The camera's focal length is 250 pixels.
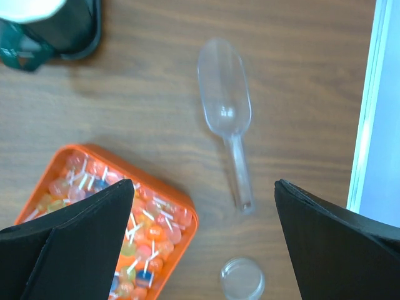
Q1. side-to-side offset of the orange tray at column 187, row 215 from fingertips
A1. left: 0.9 inches

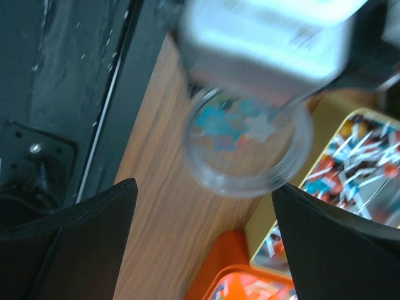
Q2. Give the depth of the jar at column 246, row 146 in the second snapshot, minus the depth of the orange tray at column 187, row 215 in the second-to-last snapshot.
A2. -3.3 inches

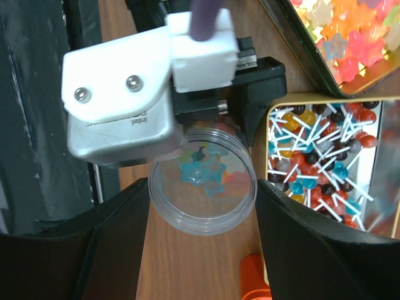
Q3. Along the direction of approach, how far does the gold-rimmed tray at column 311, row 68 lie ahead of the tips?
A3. 4.0 inches

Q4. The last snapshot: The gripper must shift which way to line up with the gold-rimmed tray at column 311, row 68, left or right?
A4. right

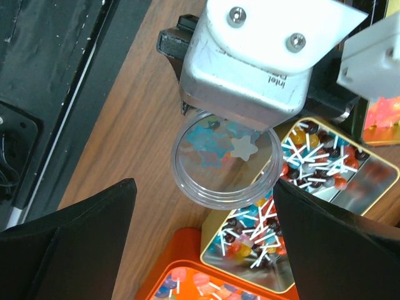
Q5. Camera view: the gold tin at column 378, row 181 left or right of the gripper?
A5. right

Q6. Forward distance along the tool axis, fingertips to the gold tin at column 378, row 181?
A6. 2.2 inches

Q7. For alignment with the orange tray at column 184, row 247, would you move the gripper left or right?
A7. left

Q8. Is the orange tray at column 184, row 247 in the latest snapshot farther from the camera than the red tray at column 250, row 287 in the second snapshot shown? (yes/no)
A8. no

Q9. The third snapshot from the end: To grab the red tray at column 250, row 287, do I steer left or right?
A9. right

